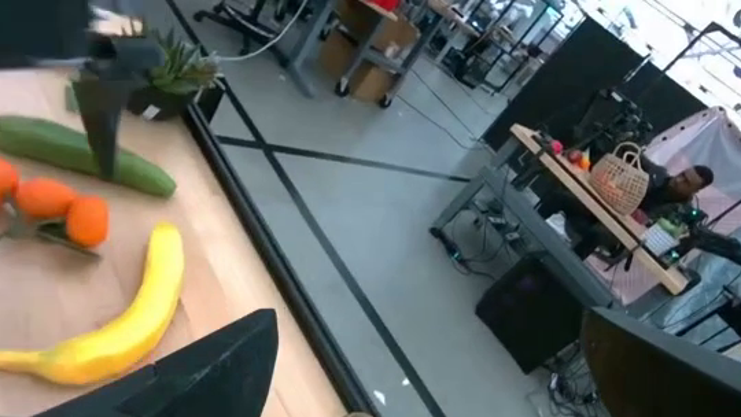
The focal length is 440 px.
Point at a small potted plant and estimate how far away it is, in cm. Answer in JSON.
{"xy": [184, 76], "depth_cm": 53.8}
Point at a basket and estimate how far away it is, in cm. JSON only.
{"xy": [618, 177], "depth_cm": 234.7}
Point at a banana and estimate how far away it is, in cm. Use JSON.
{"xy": [89, 357], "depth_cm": 31.1}
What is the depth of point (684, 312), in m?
2.48
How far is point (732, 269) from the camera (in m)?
2.35
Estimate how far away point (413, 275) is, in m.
2.38
